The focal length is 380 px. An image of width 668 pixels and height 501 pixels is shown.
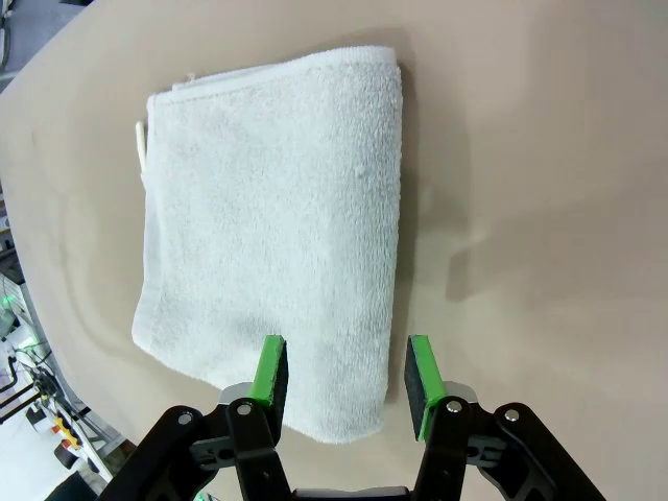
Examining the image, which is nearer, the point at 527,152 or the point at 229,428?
the point at 229,428

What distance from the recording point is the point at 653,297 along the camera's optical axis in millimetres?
126

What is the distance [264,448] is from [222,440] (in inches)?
0.66

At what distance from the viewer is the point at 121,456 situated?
1.609 meters

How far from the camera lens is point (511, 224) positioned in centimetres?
15.0

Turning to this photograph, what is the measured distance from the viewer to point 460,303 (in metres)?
0.174

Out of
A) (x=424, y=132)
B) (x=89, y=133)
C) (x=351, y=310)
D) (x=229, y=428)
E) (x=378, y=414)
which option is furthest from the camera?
(x=89, y=133)

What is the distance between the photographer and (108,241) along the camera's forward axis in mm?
312

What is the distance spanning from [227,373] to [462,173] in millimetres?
194

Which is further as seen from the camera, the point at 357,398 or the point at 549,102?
the point at 357,398

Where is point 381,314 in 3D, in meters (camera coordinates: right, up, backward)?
(0.022, -0.026, -0.177)

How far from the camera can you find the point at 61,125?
299 millimetres

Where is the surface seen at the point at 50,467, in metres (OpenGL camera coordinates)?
(-2.825, -2.064, -2.540)

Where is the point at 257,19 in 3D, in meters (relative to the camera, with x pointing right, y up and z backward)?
(-0.041, 0.126, -0.169)

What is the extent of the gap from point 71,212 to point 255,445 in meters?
0.381

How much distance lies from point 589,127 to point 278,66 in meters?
0.143

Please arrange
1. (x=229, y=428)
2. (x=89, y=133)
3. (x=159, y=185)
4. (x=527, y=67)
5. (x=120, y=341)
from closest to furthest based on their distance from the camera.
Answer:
(x=229, y=428)
(x=527, y=67)
(x=159, y=185)
(x=89, y=133)
(x=120, y=341)

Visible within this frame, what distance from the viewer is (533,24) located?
11.6cm

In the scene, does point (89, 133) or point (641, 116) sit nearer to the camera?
point (641, 116)

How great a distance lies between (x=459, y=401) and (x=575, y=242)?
9.0 cm

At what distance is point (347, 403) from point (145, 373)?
0.286 meters

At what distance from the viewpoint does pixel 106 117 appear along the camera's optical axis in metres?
0.254

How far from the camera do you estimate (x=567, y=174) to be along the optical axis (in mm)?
132
